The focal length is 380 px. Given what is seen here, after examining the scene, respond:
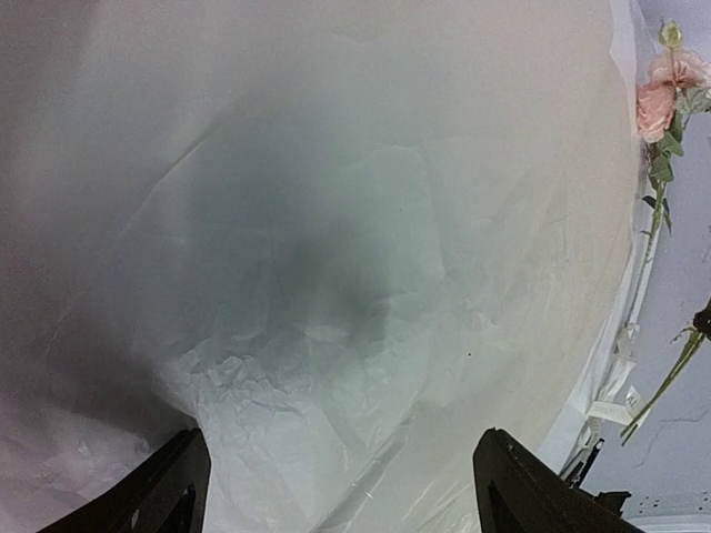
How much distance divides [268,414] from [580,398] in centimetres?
43.8

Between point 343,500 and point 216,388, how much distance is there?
3.52 inches

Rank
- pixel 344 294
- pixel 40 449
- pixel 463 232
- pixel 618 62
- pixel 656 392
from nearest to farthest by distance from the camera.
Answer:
1. pixel 40 449
2. pixel 344 294
3. pixel 463 232
4. pixel 618 62
5. pixel 656 392

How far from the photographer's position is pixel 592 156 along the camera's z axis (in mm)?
211

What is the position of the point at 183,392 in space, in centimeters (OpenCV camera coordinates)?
(-4.1, 3.4, 8.6)

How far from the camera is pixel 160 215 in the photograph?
2.89 inches

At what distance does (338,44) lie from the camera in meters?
0.087

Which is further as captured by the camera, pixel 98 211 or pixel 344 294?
pixel 344 294

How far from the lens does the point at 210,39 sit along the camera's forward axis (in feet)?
0.225

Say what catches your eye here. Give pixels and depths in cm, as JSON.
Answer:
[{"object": "paper", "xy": [334, 222], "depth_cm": 10.1}]

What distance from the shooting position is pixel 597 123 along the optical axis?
0.208 m

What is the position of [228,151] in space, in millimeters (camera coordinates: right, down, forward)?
(-26, -24, 79)

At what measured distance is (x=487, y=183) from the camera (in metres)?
0.139

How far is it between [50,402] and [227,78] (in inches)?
3.33

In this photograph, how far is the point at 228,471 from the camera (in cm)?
9.9

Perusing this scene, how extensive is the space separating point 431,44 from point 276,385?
114 millimetres

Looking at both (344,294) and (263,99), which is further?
(344,294)

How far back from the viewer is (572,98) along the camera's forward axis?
0.574ft
